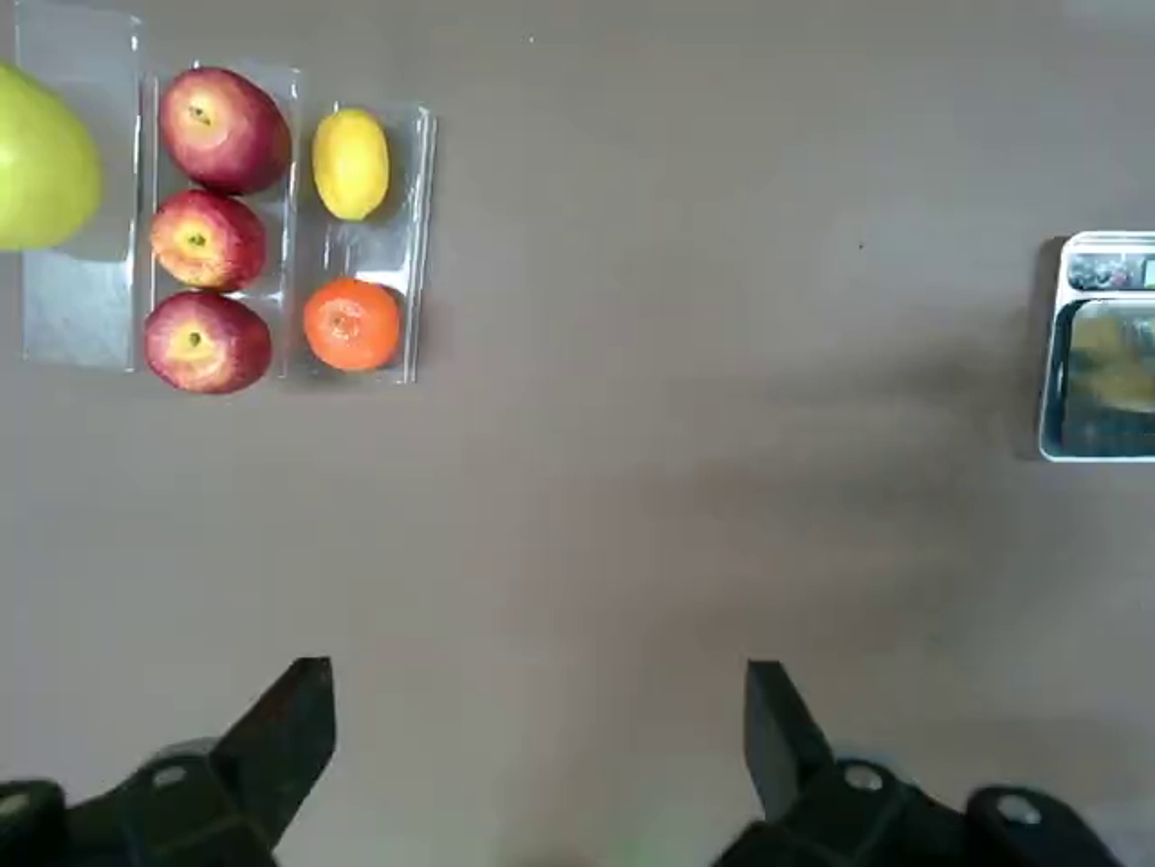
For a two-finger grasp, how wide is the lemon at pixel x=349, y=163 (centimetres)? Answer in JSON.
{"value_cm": 5.9}

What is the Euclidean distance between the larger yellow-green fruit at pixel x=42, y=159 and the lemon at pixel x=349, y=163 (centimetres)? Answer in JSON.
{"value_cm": 19.2}

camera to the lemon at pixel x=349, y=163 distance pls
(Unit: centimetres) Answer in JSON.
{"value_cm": 53.1}

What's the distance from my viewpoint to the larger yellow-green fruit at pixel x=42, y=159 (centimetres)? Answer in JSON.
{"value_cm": 40.6}

